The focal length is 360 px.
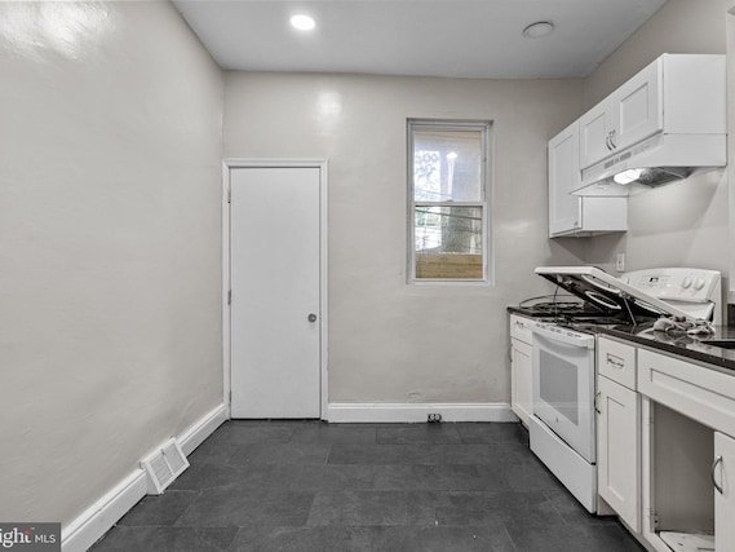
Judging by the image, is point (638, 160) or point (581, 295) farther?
point (581, 295)

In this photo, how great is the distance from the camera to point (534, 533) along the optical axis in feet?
5.57

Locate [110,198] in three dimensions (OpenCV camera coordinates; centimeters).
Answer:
(-126, -38, 186)

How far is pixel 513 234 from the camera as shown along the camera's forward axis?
10.3 feet

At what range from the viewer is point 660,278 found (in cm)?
206

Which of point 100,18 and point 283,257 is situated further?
point 283,257

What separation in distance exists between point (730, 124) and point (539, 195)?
4.62ft

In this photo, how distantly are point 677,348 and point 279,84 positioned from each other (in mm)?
3255

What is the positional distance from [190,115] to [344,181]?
1208 millimetres

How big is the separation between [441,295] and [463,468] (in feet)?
4.45

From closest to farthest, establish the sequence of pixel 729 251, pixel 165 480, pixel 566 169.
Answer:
pixel 729 251 → pixel 165 480 → pixel 566 169

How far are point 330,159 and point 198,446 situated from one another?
2.45m

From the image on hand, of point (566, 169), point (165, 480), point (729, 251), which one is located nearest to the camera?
point (729, 251)

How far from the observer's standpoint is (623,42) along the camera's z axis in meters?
2.58

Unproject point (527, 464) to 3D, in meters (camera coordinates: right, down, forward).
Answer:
(1.04, 1.22, 2.32)

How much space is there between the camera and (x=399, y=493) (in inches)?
80.9

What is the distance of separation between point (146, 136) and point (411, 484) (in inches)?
99.3

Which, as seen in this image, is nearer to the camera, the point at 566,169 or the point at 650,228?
the point at 650,228

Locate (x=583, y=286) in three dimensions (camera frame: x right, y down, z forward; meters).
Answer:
(1.33, 0.06, 2.18)

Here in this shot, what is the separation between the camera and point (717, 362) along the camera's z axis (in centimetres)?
111

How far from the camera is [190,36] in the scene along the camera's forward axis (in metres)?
2.62

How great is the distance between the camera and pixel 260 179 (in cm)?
318

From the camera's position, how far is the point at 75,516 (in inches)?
65.4
